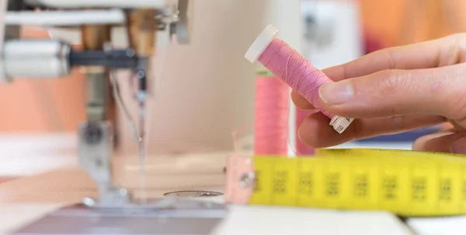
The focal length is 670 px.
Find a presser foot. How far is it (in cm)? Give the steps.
Location: (100, 164)
Opposite edges: (89, 122), (110, 207)
Span in the image = √((110 − 89)² + (207 − 122)²) = 88 px
Actual span ≈ 2.8 cm
Depth = focal length × actual span ÷ span in the image = 670 × 2.8 ÷ 88 = 21.3 cm
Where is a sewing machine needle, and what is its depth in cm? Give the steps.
Location: (142, 152)
Opposite edges: (141, 101), (142, 203)
Span in the image = √((142 − 141)² + (203 − 101)²) = 102 px
Actual span ≈ 3.5 cm
Depth = focal length × actual span ÷ span in the image = 670 × 3.5 ÷ 102 = 23.0 cm
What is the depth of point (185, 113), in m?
0.374
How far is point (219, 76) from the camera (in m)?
0.372
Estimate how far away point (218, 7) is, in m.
0.361
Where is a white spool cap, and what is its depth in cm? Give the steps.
Location: (261, 43)
Opposite edges: (248, 60), (273, 26)
Span in the image = √((273 − 248)² + (60 − 26)²) = 42 px
Actual span ≈ 1.6 cm
Depth = focal length × actual span ÷ span in the image = 670 × 1.6 ÷ 42 = 25.5 cm
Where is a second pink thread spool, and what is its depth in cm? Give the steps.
Location: (293, 71)
Opposite edges: (257, 36), (349, 125)
Span in the image = √((349 − 257)² + (125 − 36)²) = 128 px
Actual span ≈ 5.0 cm
Depth = focal length × actual span ÷ span in the image = 670 × 5.0 ÷ 128 = 26.2 cm
